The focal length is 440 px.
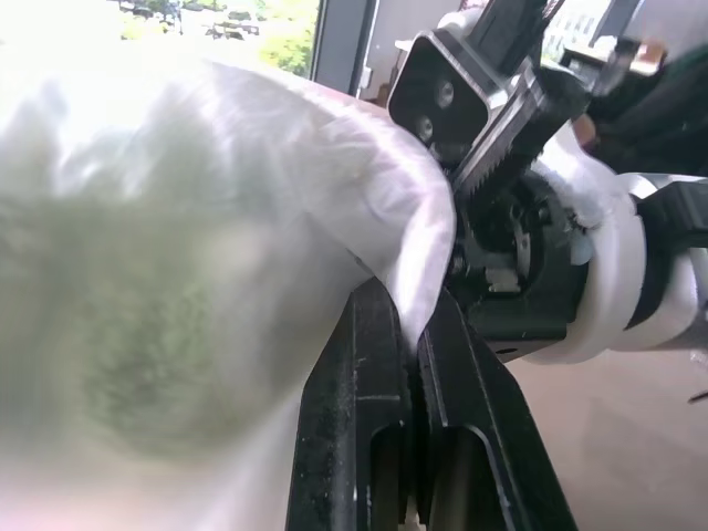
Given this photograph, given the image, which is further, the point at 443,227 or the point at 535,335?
the point at 535,335

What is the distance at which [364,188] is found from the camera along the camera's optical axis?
0.089 meters

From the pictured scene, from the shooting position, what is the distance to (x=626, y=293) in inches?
4.73

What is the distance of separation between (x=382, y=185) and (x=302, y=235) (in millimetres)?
20

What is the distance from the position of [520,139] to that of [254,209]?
56mm

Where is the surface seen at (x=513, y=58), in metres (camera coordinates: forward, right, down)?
(0.102, 0.037, -0.049)

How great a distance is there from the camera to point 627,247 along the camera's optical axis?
0.118 m

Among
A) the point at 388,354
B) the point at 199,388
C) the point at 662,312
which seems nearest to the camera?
the point at 388,354

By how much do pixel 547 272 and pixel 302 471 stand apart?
0.082 meters

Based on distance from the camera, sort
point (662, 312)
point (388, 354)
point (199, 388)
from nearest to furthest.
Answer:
point (388, 354)
point (199, 388)
point (662, 312)

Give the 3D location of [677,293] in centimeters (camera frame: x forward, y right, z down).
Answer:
(13.0, 9.7, 0.8)

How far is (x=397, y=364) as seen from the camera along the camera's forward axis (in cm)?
6.4

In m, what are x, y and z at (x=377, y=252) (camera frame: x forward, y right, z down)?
(0.089, 0.005, -0.003)

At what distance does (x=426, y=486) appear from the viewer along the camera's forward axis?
62 millimetres

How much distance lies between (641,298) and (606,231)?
0.094ft

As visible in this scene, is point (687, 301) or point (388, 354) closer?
point (388, 354)

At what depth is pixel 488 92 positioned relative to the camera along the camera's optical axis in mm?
105

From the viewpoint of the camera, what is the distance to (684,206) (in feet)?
0.398

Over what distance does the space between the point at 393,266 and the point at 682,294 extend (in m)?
0.103

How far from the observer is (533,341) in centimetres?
11.8

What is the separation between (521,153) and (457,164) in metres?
0.025

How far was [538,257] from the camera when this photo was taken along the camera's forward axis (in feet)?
0.365

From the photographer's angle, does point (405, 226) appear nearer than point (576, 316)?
Yes
